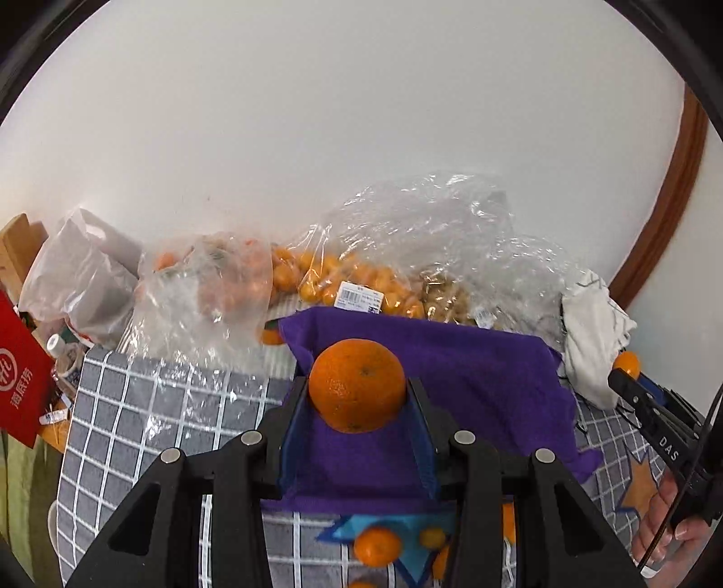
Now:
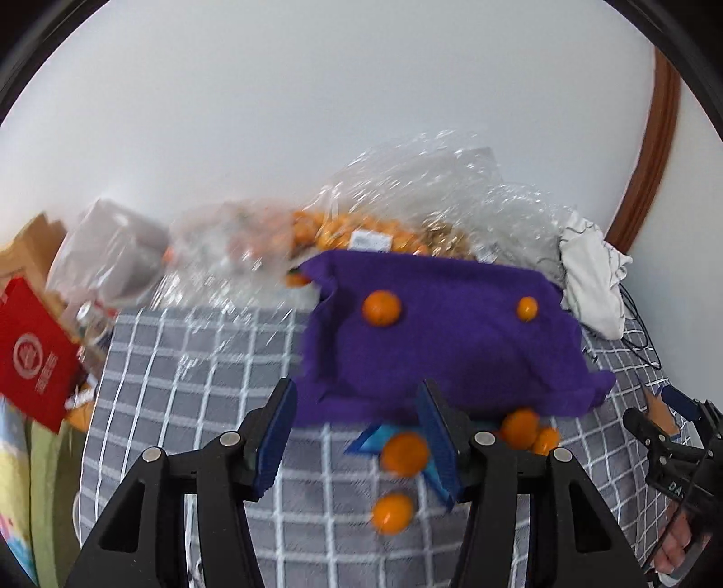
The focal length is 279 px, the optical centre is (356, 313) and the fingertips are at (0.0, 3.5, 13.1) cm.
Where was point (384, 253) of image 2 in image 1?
[374, 312]
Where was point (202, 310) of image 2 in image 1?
[170, 365]
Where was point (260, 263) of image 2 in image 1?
[234, 316]
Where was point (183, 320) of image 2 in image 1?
[151, 374]
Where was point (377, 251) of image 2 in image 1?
[366, 310]
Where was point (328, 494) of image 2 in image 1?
[298, 576]
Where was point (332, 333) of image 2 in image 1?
[308, 410]
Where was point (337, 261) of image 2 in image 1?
[320, 322]
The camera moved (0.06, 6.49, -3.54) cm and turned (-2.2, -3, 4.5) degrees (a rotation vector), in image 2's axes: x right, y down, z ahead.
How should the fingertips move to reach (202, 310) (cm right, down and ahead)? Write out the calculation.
Same point in image 1: (170, 365)
Lens distortion: too large to triangulate
Estimated depth ≈ 29.9 cm
Right of the camera ≈ -18.6 cm
Down from the camera ≈ -0.3 cm
From the fingertips = (right, down, depth) - fingertips = (-18.6, -0.3, 29.9) - (0.0, 3.5, 13.1) = (-18.6, -3.8, 16.8) cm
Between the fingers? no
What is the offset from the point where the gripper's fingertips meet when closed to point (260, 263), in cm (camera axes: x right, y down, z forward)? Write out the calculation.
Same point in image 1: (234, 316)
Lens distortion: too large to triangulate
Estimated depth ≈ 32.2 cm
Right of the camera ≈ -11.8 cm
Down from the camera ≈ -6.1 cm
From the fingertips = (right, down, depth) - fingertips = (-11.8, -6.1, 32.2) - (0.0, 3.5, 13.1) = (-11.8, -9.6, 19.1) cm
Between the fingers? no
